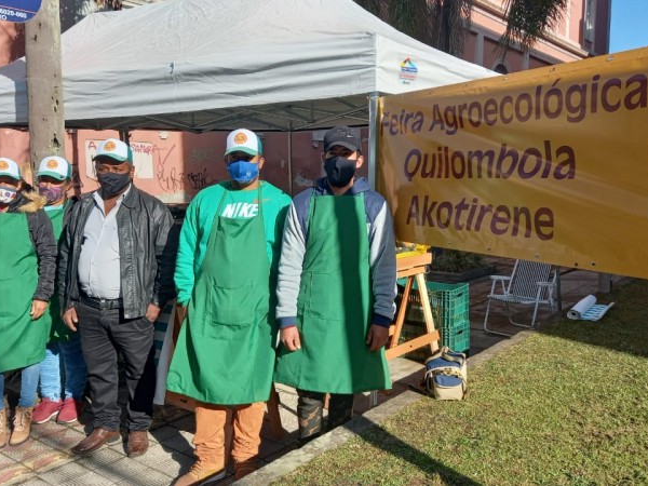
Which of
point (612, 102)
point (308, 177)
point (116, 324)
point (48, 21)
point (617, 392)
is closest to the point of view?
point (612, 102)

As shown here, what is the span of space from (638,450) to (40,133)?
4908mm

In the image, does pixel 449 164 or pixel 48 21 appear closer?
pixel 449 164

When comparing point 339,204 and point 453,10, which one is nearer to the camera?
point 339,204

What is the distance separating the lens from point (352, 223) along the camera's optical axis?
121 inches

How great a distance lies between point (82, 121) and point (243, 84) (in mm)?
3260

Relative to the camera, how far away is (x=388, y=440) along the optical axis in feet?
10.8

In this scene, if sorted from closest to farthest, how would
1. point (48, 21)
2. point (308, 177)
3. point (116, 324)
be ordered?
1. point (116, 324)
2. point (48, 21)
3. point (308, 177)

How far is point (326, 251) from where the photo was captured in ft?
10.1

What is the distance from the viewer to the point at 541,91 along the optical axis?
308 cm

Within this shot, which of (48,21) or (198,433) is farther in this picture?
(48,21)

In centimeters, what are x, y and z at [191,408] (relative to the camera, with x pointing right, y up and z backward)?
(-80, -100, -365)

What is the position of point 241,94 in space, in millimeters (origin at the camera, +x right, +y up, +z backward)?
(-595, 1068, -4362)

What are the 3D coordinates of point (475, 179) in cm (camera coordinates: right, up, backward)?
(85, 35, -342)

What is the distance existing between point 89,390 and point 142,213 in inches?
70.5

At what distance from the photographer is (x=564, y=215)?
3.04m

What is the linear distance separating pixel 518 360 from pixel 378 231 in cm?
220

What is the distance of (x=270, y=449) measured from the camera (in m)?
3.59

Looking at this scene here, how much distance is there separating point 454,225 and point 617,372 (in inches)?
77.2

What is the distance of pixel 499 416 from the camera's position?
3.61 m

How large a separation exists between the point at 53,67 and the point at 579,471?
4.91m

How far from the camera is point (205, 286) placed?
3.05 metres

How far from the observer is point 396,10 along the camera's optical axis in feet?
34.9
